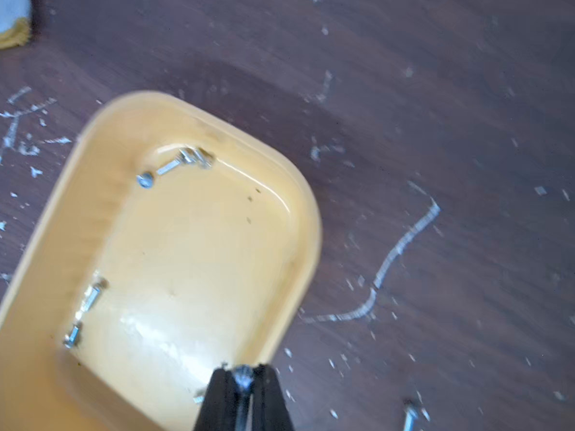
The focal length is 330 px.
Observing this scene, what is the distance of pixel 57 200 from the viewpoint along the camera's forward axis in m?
0.186

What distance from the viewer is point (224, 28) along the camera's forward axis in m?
0.254

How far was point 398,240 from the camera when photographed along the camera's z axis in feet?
0.809

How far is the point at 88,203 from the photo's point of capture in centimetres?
21.2

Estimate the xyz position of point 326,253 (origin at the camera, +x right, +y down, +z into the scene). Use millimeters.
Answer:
(27, 25, 247)

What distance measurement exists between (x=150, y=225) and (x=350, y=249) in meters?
0.156

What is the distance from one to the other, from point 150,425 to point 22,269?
0.490 ft

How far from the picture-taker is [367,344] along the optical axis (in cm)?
24.5

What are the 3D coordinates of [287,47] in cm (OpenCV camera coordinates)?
(-0.1, -12.1, 25.3)

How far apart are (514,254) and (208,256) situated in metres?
0.209

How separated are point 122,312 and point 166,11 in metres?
0.235

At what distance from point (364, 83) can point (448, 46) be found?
0.199 ft

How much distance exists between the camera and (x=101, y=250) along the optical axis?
24.6cm

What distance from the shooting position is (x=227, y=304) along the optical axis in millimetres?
246

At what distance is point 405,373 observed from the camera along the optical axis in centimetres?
24.4

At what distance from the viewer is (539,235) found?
24.5cm

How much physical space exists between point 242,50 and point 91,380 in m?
0.279

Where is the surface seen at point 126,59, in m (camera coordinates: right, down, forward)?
(-0.137, -0.124, 0.256)
